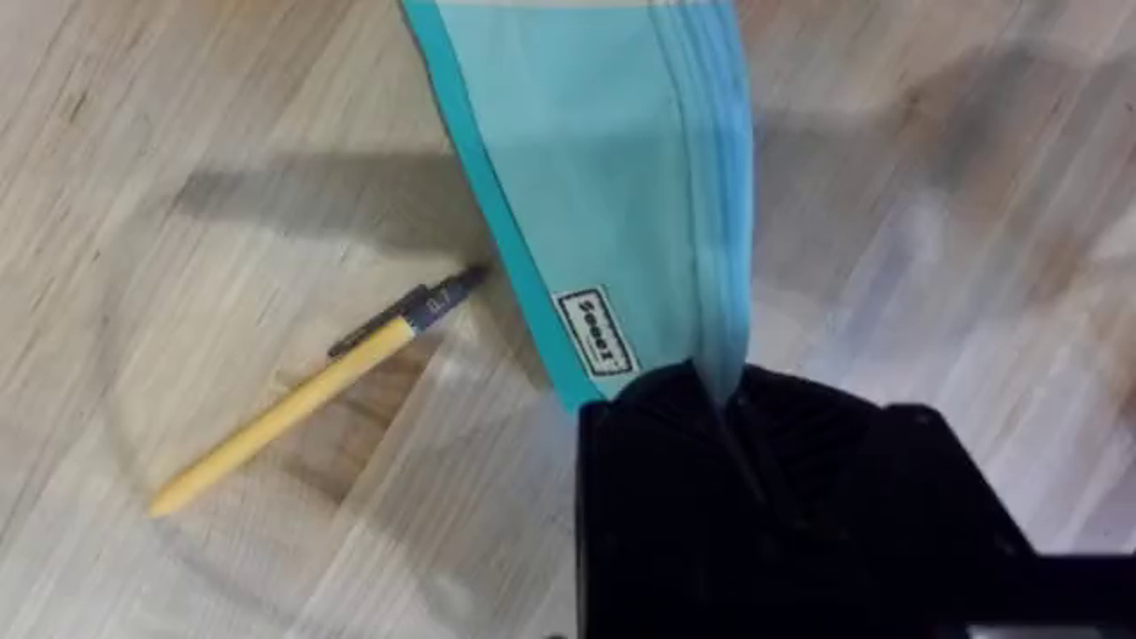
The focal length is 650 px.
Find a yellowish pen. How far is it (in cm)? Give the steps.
Location: (311, 400)
Edge pixels: (149, 504), (480, 265)
Apparent size = √((480 − 149)² + (504 − 265)²) = 408 px
True size ≈ 14.7 cm
Distance = focal length × true size / apparent size = 650 × 14.7 / 408 = 23.4 cm
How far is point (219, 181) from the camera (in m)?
0.231
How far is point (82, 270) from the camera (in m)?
0.225
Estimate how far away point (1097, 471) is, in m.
0.324
